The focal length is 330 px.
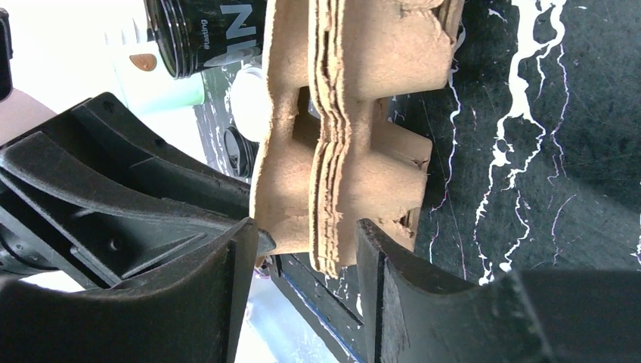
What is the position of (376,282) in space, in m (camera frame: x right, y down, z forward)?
(0.016, 0.029, 0.097)

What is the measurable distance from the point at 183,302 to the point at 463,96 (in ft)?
0.59

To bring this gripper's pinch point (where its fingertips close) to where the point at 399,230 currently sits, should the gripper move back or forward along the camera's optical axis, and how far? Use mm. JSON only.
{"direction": "forward", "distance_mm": 33}

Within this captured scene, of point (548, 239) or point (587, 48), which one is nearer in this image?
point (587, 48)

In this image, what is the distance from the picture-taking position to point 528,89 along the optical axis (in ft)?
0.52

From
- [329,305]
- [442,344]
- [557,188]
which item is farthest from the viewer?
[329,305]

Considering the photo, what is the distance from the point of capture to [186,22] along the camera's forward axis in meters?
0.27

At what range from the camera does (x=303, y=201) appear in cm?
17.0

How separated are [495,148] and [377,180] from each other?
0.234 feet

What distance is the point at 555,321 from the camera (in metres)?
0.03

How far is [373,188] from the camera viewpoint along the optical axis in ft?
0.56

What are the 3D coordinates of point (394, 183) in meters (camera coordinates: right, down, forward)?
(0.039, -0.001, 0.171)

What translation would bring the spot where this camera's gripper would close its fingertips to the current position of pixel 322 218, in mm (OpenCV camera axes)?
(8, 0, 18)

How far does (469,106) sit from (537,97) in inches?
1.40

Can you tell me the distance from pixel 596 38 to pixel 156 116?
76.7 cm

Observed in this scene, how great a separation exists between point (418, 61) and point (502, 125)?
0.07m

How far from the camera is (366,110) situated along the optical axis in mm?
153

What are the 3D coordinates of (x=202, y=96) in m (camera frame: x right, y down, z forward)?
(-0.232, -0.173, 0.638)

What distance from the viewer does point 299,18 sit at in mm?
132

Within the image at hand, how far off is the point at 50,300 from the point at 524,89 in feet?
0.62

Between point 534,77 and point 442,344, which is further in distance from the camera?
point 534,77

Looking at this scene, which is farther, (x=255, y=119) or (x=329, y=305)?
(x=329, y=305)

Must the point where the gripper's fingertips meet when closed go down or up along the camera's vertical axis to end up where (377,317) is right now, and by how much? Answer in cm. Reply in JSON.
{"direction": "down", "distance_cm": 2.1}

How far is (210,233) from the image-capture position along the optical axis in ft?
0.55

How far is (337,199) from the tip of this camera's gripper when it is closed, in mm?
25

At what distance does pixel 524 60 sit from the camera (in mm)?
155

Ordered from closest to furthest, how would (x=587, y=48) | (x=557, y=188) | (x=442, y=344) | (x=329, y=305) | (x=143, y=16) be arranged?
1. (x=442, y=344)
2. (x=587, y=48)
3. (x=557, y=188)
4. (x=143, y=16)
5. (x=329, y=305)
